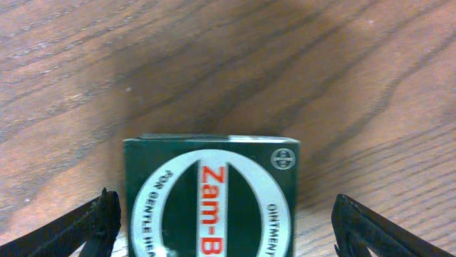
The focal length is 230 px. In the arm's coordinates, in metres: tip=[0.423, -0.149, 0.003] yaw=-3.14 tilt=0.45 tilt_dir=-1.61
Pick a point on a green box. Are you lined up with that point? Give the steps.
Green box: at (211, 183)
Spot straight below the gripper: (225, 212)
Offset right in the image ≈ -0.005 m
Offset up in the image ≈ 0.015 m
Image right, in the arm's axes = (cos(yaw), sin(yaw)) = (cos(-3.14), sin(-3.14)) = (-1.000, -0.002)
Image up, in the arm's axes = (-sin(yaw), cos(yaw)) = (0.002, -1.000)
Move = offset right × image right + offset up × image up = -0.005 × (-1.000, -0.002) + 0.015 × (0.002, -1.000) = (0.005, -0.015) m
New position = tip + move = (0.423, -0.149) + (0.005, -0.015) = (0.428, -0.164) m
Length of the move = √(0.005² + (-0.015)²) = 0.016 m
Lined up (within 0.02 m)? 0.016 < 0.02, so yes
